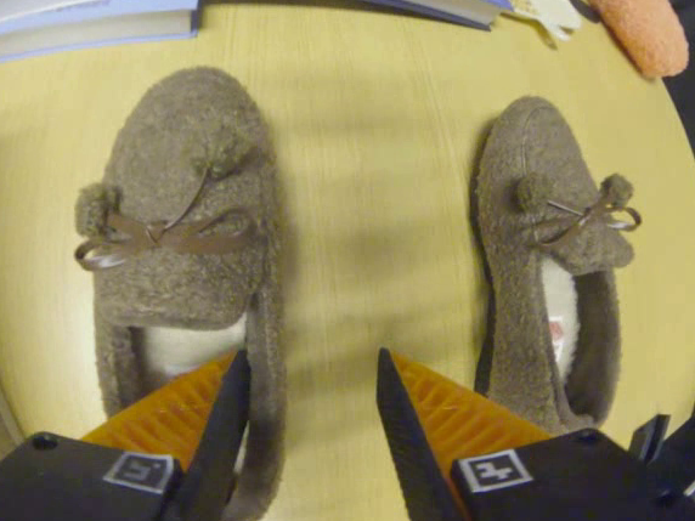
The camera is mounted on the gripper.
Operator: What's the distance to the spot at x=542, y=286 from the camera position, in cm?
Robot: 18.5 cm
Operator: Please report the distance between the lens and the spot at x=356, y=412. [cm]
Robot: 20.6 cm
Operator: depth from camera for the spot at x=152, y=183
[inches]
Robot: 5.2 in
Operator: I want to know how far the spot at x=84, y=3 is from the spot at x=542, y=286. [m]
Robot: 0.325 m
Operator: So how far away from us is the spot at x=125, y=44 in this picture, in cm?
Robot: 19.5 cm
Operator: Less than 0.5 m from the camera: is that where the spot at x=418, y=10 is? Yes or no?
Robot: yes
